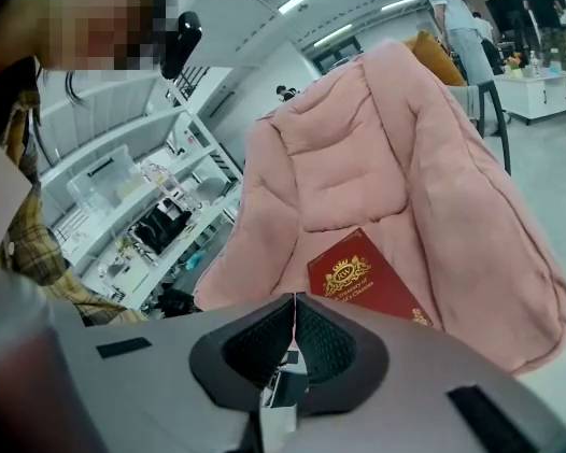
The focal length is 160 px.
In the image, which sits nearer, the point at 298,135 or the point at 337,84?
the point at 337,84

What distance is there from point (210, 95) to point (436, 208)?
486.0 centimetres

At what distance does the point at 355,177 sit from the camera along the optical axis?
0.449 metres

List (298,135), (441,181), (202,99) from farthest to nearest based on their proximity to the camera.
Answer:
(202,99) > (298,135) > (441,181)

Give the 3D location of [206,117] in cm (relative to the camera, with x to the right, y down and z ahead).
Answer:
(-252.4, -340.6, 432.1)

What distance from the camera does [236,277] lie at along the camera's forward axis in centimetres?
38.0

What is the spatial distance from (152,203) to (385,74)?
1739 millimetres

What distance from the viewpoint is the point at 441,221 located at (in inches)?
6.40

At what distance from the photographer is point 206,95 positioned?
318.4 centimetres

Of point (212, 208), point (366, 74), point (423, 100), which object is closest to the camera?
point (423, 100)

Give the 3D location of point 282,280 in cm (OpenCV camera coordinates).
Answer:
(-0.2, 14.8, 43.8)

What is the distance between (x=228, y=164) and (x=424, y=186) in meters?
1.414

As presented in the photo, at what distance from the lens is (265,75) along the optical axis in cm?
332.7

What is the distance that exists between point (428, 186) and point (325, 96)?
41.7 cm

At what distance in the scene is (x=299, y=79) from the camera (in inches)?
127.66

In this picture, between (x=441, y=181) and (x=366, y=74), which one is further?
(x=366, y=74)

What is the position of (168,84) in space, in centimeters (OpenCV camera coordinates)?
(-98.4, -114.4, 91.7)

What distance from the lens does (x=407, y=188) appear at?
33.6 cm

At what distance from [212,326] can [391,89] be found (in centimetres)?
51.3

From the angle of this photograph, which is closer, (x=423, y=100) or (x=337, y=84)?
(x=423, y=100)

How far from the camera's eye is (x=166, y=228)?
1.786 metres

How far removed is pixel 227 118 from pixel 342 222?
5435mm

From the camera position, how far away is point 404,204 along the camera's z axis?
34.9 cm
